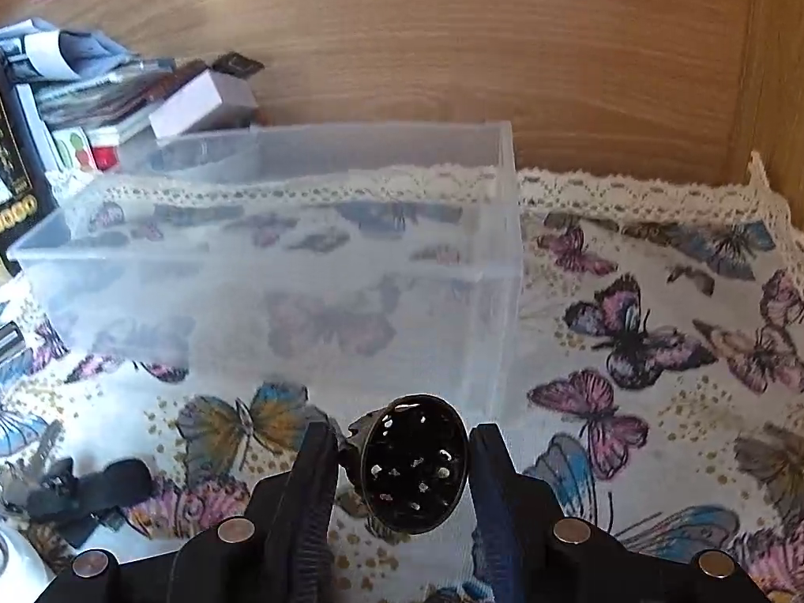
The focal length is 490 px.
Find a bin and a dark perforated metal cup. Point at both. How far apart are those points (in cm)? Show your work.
Bin: at (285, 264), depth ~ 16.8 cm
Dark perforated metal cup: at (415, 465), depth ~ 11.6 cm
Difference across the image ~ 7.1 cm
Depth difference = 16.8 - 11.6 = 5.2 cm
Distance = sqrt(difference across the image**2 + depth difference**2) = sqrt(7.1**2 + 5.2**2) = 8.8 cm
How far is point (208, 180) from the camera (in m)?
0.35
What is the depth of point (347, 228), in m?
0.33
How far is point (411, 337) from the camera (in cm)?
18.2
